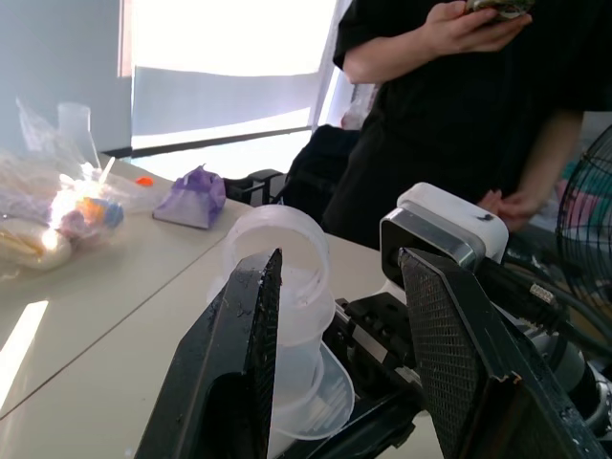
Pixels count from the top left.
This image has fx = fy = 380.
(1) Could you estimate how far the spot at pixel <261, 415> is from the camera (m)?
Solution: 0.066 meters.
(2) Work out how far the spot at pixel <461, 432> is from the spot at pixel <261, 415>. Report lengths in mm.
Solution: 36 millimeters.
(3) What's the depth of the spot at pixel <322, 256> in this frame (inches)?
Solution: 5.5 inches.
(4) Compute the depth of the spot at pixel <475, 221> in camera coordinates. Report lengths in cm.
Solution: 14.3 centimeters.
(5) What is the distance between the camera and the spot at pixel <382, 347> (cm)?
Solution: 16.1 centimeters.
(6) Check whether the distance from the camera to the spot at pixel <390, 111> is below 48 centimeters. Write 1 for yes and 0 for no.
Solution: 0
